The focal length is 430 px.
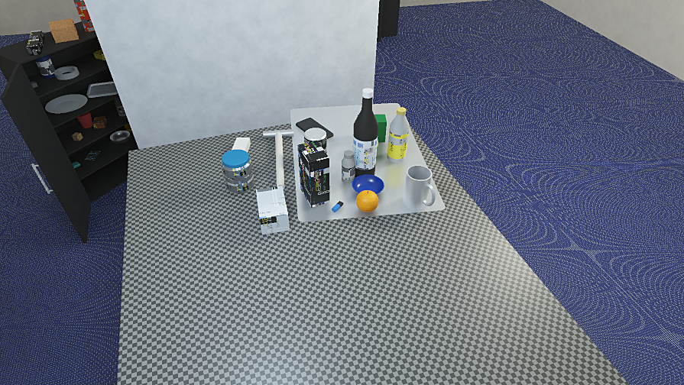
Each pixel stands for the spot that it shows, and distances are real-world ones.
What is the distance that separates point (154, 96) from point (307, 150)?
79.9 cm

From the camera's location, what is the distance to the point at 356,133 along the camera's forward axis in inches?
51.34

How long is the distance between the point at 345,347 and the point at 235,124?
3.905 ft

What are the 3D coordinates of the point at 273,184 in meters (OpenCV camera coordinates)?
(-0.219, -0.026, 1.387)

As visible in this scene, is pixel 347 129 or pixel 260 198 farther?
pixel 347 129

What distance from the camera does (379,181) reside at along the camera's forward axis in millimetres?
1372

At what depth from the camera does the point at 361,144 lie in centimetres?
131.8

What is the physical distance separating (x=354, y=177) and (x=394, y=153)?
0.163 meters

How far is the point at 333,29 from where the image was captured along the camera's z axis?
1.727 metres

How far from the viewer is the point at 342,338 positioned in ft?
3.221

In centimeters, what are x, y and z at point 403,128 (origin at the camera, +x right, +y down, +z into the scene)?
(20.0, -20.6, 139.1)

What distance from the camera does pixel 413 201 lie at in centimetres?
128.2

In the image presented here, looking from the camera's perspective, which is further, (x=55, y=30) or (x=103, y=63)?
(x=103, y=63)

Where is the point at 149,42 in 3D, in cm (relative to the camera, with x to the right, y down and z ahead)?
(-68.6, -53.5, 153.4)

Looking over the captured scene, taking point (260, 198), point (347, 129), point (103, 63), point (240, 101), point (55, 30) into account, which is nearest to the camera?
point (260, 198)

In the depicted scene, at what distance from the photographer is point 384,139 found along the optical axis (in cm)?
156.1

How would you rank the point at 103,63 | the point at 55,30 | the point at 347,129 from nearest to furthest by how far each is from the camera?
1. the point at 347,129
2. the point at 55,30
3. the point at 103,63

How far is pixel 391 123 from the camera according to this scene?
1.406 m

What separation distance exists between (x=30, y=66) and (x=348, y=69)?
1543 mm

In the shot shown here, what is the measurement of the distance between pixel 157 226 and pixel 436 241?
79.8 centimetres

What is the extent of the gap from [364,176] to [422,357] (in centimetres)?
61.2

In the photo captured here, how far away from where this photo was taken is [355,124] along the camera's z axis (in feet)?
4.256
